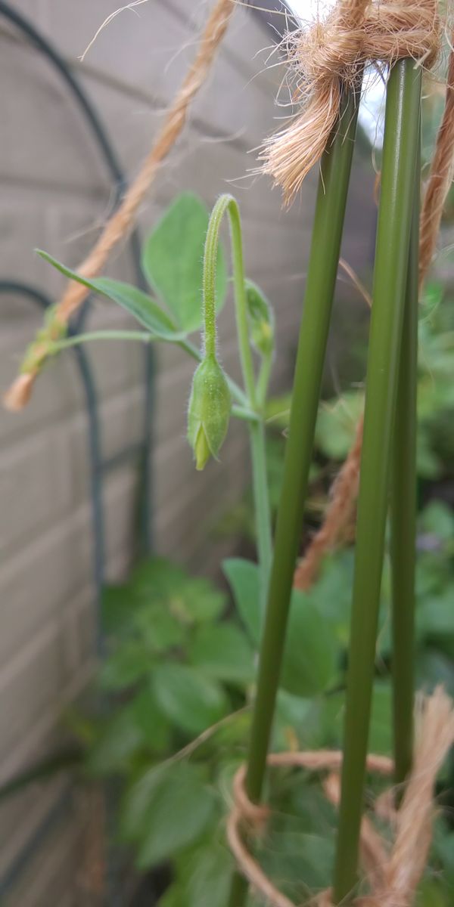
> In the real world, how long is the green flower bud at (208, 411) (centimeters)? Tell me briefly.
Probably 2.2 cm.
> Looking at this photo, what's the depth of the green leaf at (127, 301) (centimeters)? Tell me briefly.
18.2 cm from the camera.
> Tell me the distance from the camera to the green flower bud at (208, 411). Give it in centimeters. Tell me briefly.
I'd say 16.3 cm.
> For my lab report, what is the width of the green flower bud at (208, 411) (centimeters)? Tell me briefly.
Something like 0.8 cm.
